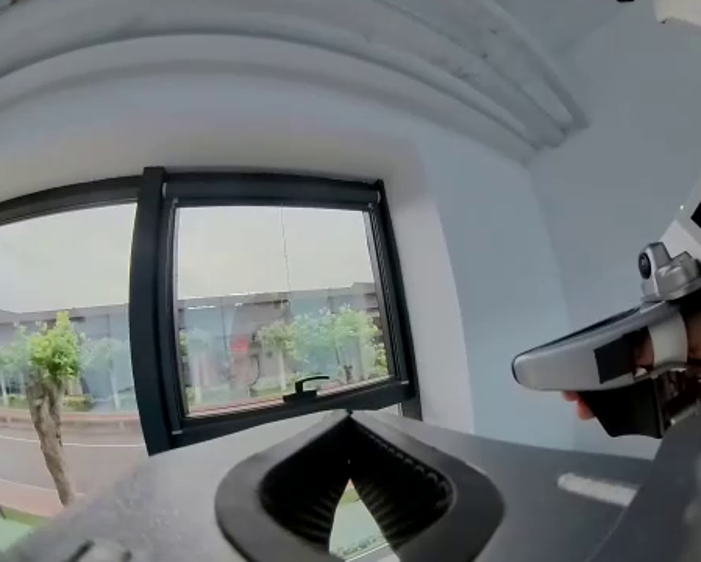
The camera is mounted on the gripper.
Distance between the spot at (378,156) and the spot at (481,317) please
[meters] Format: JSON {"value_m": 0.700}
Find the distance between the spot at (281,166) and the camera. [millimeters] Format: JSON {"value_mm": 843}
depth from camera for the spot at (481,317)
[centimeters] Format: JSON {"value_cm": 70.5}
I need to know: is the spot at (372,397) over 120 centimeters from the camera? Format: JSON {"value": false}
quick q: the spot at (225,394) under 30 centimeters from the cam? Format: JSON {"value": false}
